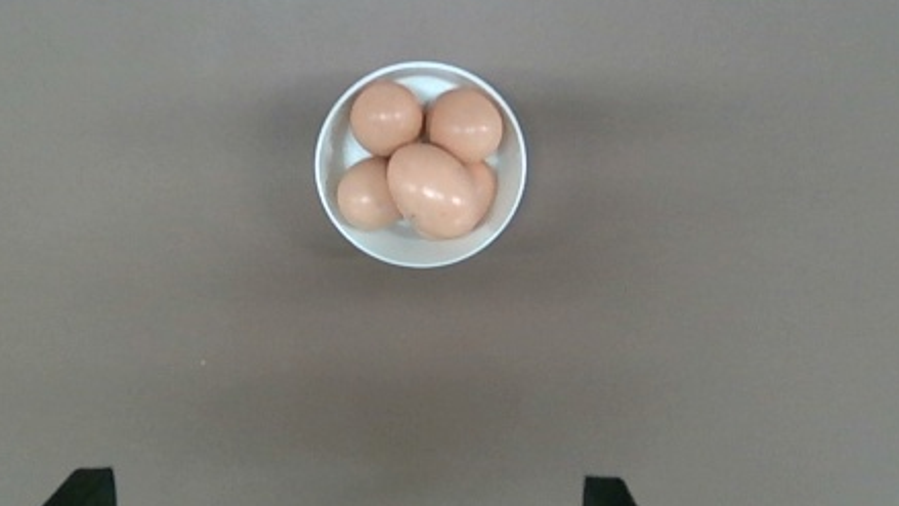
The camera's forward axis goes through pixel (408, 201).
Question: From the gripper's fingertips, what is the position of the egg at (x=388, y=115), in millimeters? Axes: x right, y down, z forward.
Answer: [0, -106, 264]

